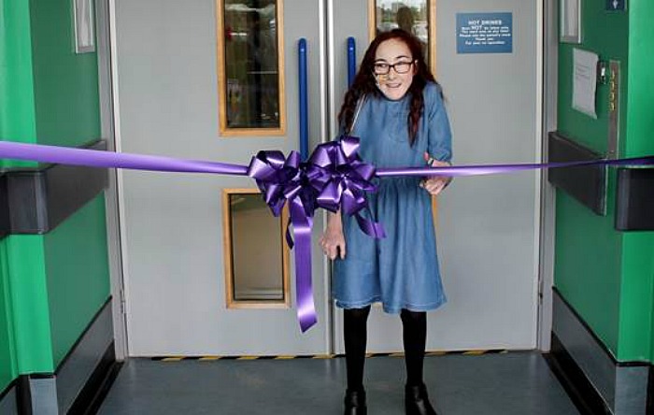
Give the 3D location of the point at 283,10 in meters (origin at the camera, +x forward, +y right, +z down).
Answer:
(3.95, -0.17, -0.78)

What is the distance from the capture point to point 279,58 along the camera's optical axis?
3.98 meters

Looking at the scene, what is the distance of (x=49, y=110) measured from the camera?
10.8 ft

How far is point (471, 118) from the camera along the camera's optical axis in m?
4.04

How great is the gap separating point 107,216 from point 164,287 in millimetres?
377

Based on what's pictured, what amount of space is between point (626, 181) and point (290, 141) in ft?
4.73

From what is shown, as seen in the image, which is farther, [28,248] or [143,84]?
[143,84]

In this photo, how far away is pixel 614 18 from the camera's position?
3.22 m

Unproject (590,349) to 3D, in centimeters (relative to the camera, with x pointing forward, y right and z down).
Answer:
(361, 95, 51)

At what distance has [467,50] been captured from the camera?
400 cm

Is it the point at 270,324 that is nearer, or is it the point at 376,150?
the point at 376,150

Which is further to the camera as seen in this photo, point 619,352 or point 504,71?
point 504,71

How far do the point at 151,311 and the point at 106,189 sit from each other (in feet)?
1.81

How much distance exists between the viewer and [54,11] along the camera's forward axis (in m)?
3.41

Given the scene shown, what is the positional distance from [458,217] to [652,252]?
102cm

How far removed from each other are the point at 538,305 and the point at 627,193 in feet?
3.80

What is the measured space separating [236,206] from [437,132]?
1101 millimetres

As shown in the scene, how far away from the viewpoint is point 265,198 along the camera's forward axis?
314cm

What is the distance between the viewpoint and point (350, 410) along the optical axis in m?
3.52

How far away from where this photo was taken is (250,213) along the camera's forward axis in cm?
411

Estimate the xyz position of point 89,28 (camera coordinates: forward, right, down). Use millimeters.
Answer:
(3875, -925, -696)
